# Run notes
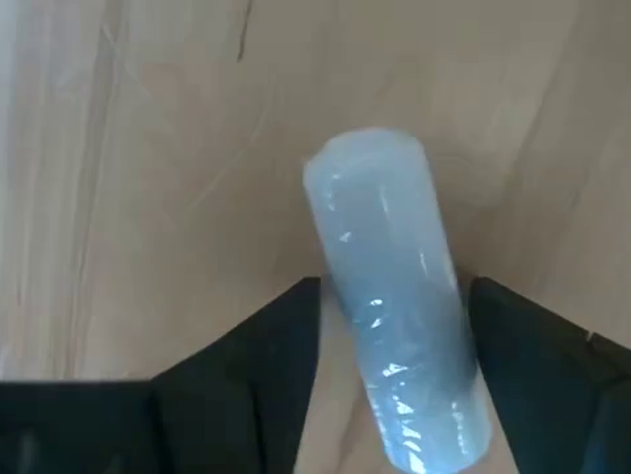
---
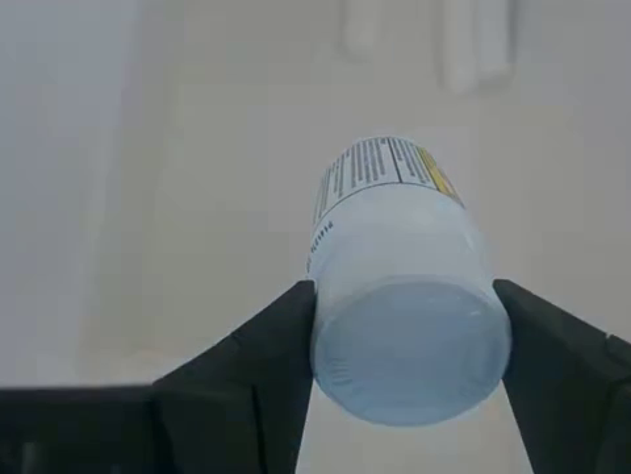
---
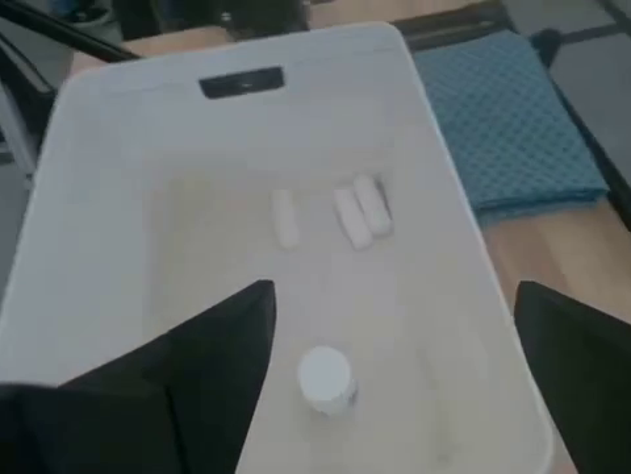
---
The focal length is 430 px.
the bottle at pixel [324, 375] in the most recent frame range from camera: 14 inches
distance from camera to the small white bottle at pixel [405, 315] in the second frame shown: 3 inches
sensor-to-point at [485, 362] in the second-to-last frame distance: 4 inches
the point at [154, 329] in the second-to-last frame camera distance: 12 inches
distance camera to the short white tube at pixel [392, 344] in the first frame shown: 4 inches
